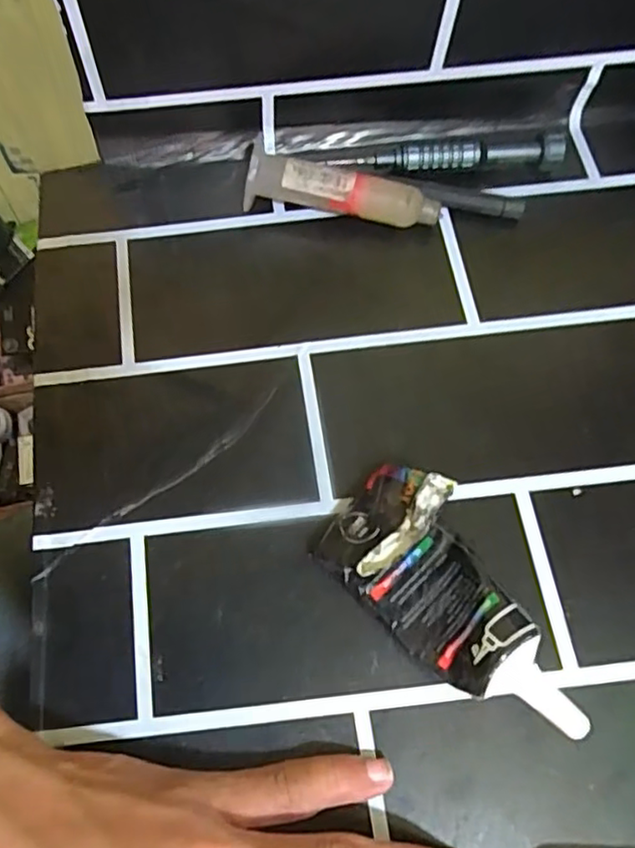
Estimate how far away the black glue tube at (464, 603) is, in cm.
22.2
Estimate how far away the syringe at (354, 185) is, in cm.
29.0
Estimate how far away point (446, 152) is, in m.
0.29
